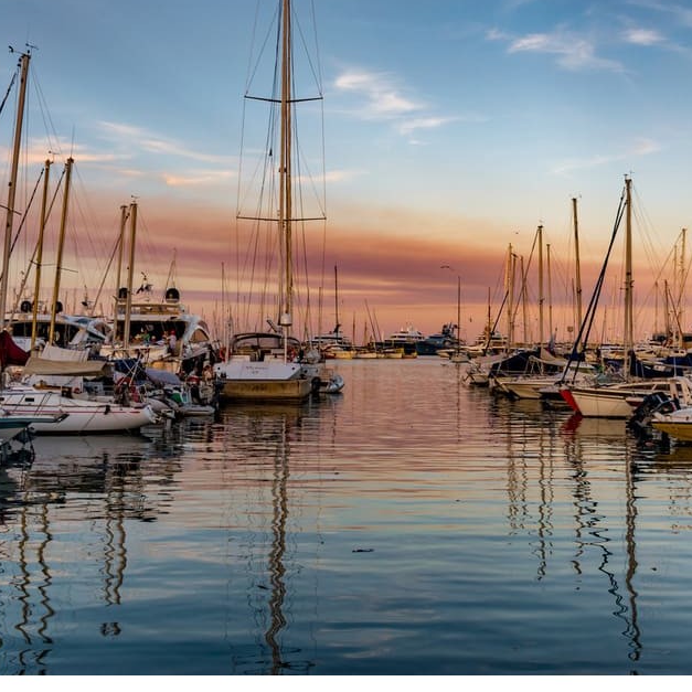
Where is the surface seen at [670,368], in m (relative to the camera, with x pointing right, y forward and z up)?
(17.69, 57.70, -1.24)

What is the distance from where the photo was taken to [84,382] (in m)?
42.7

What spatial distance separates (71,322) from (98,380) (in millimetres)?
28750

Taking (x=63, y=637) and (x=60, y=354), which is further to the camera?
(x=60, y=354)

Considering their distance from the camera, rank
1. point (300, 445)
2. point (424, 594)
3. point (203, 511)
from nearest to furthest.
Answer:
point (424, 594), point (203, 511), point (300, 445)

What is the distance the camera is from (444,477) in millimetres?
24865

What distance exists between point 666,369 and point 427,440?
26898 millimetres

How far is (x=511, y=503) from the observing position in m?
20.5

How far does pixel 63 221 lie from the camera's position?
50801 mm

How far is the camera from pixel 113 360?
51826 mm

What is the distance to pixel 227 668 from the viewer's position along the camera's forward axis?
1002 cm

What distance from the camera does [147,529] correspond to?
1768cm

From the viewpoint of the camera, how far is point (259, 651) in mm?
10436

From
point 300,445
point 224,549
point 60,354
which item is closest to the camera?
point 224,549

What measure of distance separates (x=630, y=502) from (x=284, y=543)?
8.08 metres

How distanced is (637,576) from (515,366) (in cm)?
5561

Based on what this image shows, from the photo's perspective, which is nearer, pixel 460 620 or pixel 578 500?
pixel 460 620

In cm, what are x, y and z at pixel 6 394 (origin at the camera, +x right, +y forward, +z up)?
(-1066, 3488, -147)

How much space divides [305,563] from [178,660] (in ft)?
14.8

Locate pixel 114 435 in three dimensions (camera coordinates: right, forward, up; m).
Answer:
(-7.52, 36.03, -2.86)

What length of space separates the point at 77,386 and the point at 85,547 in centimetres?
2284

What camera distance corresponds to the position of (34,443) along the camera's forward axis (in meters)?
34.0

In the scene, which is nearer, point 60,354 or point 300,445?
point 300,445
